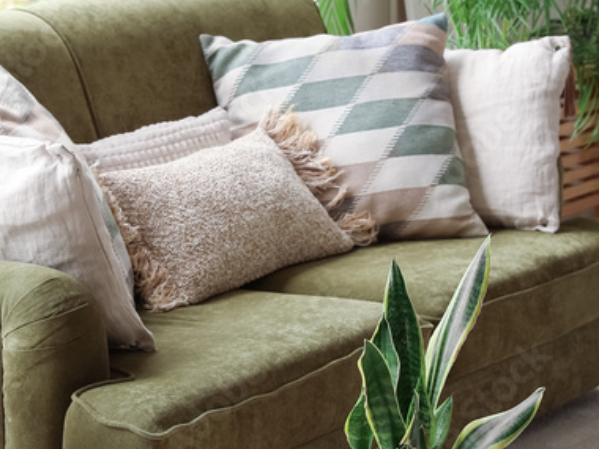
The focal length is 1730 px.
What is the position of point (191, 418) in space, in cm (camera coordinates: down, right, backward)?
(29, -16, -262)

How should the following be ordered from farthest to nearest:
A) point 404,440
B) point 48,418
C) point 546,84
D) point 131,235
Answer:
point 546,84 → point 131,235 → point 48,418 → point 404,440

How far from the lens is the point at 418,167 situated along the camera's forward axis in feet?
11.8

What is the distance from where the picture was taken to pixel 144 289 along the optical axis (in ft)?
10.2

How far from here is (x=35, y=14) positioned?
3492mm

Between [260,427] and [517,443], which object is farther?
[517,443]

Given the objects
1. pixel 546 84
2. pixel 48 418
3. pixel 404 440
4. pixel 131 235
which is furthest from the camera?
pixel 546 84

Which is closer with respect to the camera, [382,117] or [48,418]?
[48,418]

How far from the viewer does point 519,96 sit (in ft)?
12.1

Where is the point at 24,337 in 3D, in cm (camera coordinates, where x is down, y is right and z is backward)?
(17, -41, -260)

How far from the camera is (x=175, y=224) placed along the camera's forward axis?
3.16 metres

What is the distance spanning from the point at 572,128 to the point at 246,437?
1.96m

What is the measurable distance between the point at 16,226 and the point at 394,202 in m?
1.05

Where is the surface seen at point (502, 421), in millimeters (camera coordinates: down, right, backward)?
(236, 243, -2072)

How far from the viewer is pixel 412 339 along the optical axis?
212 cm

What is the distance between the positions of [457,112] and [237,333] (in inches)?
39.9

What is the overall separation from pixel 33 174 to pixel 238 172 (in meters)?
0.66

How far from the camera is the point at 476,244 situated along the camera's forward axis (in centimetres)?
356

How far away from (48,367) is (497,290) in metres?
1.07

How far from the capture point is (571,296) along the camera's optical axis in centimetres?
358

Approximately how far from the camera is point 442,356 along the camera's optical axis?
6.86 ft

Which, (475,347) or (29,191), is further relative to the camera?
(475,347)

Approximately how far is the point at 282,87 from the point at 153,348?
0.97m
